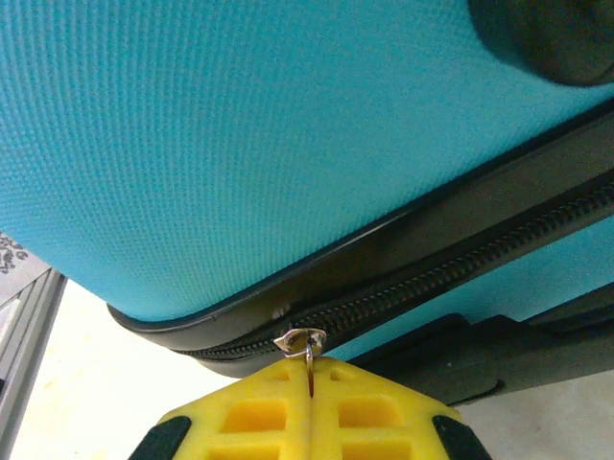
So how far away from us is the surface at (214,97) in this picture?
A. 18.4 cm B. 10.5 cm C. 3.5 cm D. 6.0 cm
D. 6.0 cm
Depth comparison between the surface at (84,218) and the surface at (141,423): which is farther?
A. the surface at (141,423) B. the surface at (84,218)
A. the surface at (141,423)
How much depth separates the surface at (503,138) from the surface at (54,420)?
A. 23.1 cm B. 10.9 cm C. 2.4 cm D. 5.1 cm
A. 23.1 cm
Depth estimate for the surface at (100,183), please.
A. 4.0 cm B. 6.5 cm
B. 6.5 cm
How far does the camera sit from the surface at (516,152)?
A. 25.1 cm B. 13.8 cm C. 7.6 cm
C. 7.6 cm
